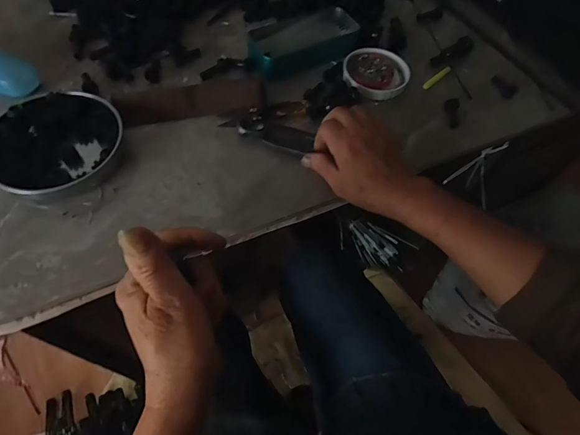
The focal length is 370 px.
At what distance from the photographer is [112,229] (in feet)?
1.24

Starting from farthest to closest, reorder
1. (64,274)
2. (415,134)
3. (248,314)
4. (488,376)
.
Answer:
(488,376)
(248,314)
(415,134)
(64,274)

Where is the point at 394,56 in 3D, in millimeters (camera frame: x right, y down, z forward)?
(149, -231, 534)

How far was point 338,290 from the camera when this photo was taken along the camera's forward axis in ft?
1.85

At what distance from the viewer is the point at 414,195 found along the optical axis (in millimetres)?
360

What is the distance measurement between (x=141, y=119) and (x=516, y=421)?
1214 millimetres

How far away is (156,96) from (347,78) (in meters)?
0.25

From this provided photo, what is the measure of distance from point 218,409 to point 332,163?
12.29 inches

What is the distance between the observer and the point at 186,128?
0.46m

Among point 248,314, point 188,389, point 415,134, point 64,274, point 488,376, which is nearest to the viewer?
point 188,389

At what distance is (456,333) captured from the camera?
1109 millimetres

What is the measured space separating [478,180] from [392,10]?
404 mm

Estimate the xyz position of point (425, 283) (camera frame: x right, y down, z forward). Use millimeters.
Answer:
(424, 208, 1168)

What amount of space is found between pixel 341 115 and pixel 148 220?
23.4 cm

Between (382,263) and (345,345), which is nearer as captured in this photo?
(345,345)

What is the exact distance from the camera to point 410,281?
1.20m

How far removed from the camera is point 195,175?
0.42 meters

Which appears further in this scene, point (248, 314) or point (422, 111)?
point (248, 314)

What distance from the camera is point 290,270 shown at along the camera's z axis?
60.3cm

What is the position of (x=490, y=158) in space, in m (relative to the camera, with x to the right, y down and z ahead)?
(0.411, -0.120, 0.763)

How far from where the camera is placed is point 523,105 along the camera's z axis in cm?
50.5

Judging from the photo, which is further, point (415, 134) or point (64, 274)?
point (415, 134)

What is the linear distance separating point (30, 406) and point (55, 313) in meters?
0.87
